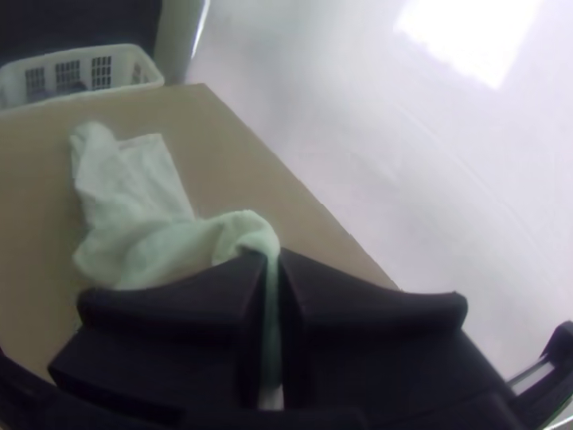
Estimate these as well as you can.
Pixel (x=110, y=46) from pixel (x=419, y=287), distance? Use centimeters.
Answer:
122.6 centimeters
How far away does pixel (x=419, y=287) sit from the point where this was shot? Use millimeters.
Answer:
563 millimeters
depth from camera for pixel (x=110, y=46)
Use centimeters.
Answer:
69.7 centimeters
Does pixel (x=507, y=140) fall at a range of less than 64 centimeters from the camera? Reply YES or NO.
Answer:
YES
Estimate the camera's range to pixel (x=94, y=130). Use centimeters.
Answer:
38.7 centimeters
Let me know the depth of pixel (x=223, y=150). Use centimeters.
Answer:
53.9 centimeters
